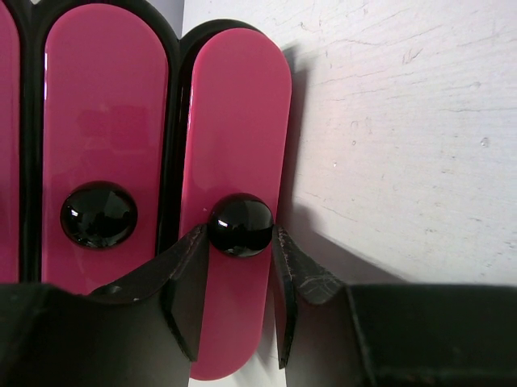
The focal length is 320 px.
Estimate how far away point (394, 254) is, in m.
0.108
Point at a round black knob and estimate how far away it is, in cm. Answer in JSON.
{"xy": [99, 215], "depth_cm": 13.2}
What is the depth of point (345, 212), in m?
0.131
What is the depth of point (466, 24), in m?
0.089
